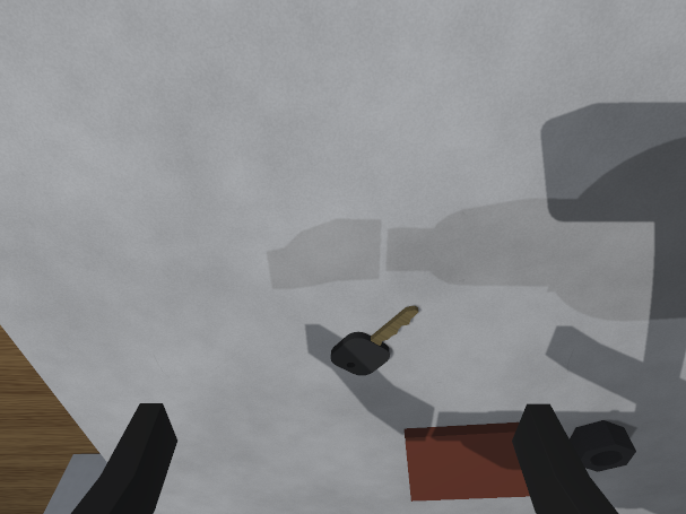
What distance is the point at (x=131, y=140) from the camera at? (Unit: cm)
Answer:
about 14.0 centimetres
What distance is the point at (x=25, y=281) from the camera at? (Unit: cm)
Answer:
about 17.9 centimetres
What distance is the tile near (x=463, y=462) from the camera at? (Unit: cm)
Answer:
about 25.5 centimetres
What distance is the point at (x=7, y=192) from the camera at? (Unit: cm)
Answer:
about 15.3 centimetres
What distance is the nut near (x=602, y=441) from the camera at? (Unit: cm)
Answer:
about 22.7 centimetres
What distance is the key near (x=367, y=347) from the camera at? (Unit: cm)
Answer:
about 19.5 centimetres
